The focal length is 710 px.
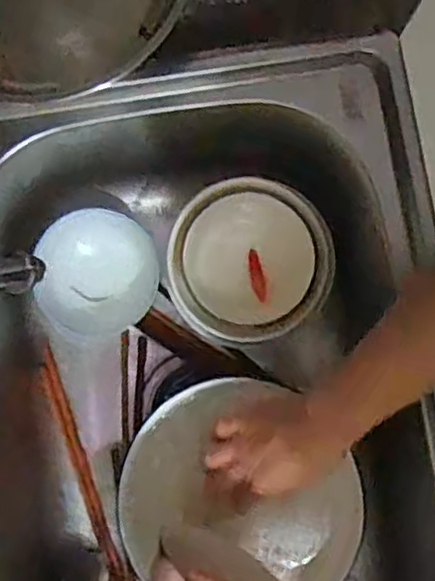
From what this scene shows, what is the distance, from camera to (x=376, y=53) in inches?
20.56

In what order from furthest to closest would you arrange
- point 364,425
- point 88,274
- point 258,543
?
point 88,274, point 258,543, point 364,425

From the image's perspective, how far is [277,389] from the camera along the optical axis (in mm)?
583

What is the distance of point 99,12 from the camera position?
1.717 ft

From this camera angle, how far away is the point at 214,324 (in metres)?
0.599

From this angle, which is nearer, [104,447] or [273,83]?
[273,83]

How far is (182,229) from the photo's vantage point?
60.9 cm

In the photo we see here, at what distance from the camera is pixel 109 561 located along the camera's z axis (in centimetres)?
62.9

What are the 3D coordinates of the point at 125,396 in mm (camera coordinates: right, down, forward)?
(-86, 99, 663)

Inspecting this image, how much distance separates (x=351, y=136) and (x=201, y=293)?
0.200m

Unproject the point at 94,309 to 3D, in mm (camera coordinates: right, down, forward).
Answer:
(-114, 17, 651)

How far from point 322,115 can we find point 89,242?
237 millimetres

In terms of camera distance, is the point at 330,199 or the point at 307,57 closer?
the point at 307,57

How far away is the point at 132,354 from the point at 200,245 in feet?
0.402

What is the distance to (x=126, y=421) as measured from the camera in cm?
66.4

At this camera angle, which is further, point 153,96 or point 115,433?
point 115,433

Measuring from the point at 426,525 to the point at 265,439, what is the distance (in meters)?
0.184

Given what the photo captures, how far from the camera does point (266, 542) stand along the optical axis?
1.889 ft

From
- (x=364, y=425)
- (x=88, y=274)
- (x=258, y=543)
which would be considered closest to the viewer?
(x=364, y=425)

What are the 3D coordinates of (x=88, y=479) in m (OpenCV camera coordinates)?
(-0.119, 0.173, 0.652)

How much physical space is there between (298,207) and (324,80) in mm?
123

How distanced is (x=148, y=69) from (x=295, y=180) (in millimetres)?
176

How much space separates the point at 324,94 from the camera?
0.525 meters
